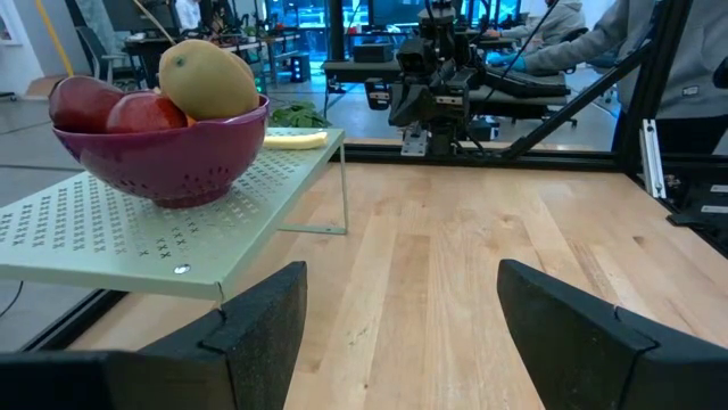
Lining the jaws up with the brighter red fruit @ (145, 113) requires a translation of 0.15 m left and 0.03 m up.
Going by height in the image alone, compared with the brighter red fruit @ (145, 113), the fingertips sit lower.
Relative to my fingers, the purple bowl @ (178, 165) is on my left.
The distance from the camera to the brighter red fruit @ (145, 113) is 0.23 m.
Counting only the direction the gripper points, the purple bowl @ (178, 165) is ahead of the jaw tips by 0.14 m.
